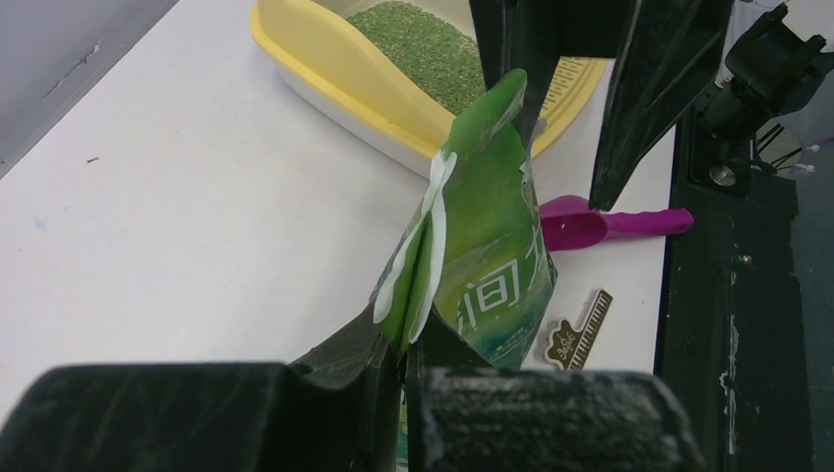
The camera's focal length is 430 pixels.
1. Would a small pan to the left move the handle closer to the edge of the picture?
Yes
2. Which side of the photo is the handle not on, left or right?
Left
